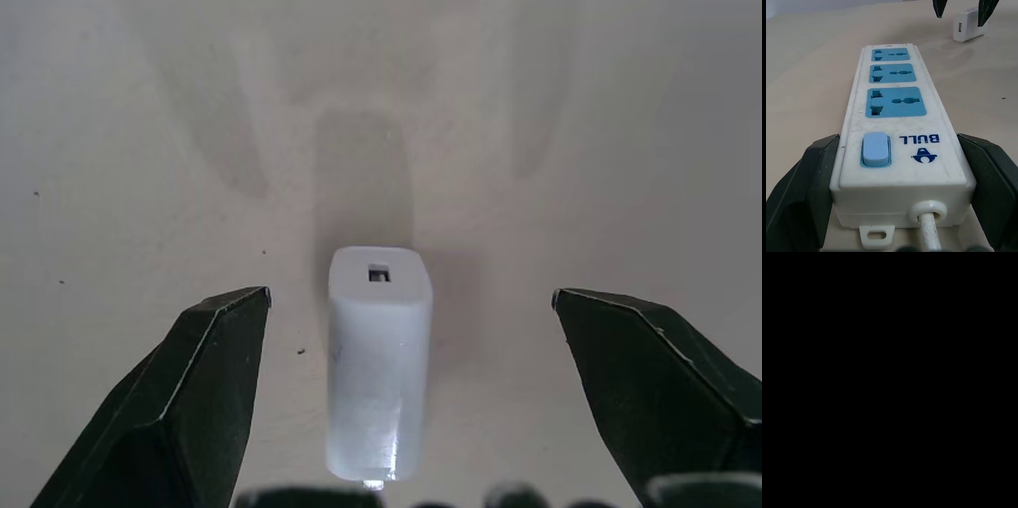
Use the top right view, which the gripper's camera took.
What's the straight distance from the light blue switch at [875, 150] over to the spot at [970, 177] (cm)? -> I get 3.8 cm.
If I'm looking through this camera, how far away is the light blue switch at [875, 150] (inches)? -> 3.3 in.
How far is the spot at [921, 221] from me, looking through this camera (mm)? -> About 82 mm from the camera.
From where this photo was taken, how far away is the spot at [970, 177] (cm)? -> Roughly 8.0 cm from the viewpoint.
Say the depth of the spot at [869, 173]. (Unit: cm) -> 8.0 cm or so.
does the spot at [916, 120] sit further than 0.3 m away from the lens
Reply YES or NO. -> NO
